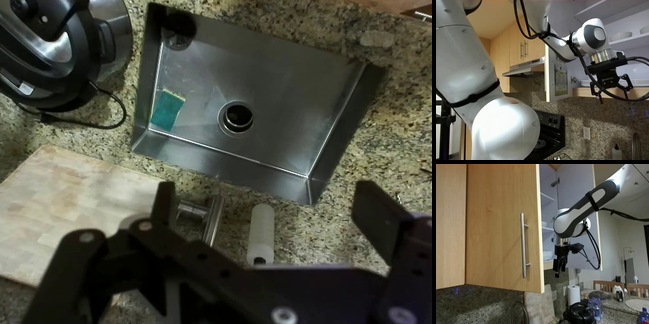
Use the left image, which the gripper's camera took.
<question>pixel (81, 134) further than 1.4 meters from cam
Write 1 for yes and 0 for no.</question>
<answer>0</answer>
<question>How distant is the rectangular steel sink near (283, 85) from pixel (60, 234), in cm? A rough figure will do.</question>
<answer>My estimate is 65 centimeters.</answer>
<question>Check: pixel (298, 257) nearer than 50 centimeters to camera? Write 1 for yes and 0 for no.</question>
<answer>0</answer>
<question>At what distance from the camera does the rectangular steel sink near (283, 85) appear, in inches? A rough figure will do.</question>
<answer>Roughly 34 inches from the viewpoint.</answer>
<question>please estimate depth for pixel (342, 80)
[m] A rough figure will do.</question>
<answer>Maybe 0.84 meters.</answer>
